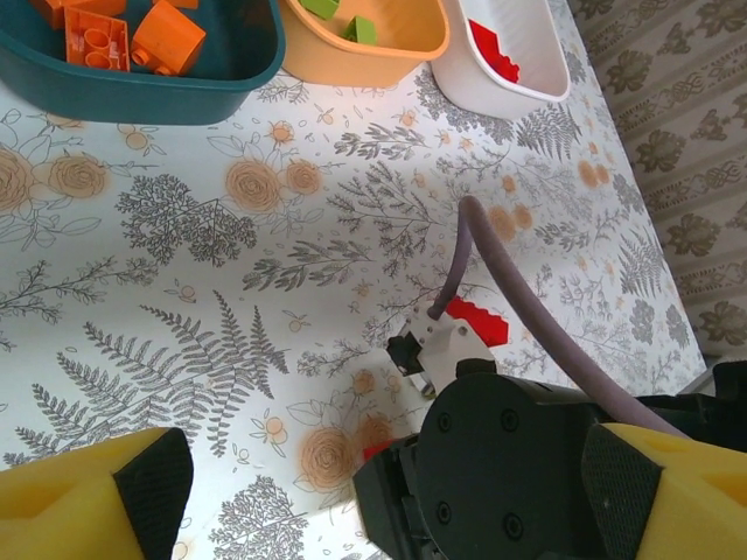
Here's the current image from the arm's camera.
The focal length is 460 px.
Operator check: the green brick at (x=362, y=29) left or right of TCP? left
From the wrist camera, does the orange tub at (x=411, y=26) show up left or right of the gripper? right
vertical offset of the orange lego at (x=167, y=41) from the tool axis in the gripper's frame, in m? up by 0.084
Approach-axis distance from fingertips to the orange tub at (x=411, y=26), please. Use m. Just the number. 0.411
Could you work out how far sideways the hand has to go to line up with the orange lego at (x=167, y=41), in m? left by 0.136
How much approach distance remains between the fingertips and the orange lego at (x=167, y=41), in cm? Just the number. 25.2
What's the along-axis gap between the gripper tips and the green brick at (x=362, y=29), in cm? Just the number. 36.3
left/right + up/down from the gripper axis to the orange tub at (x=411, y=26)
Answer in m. right by 0.028 / up by 0.102
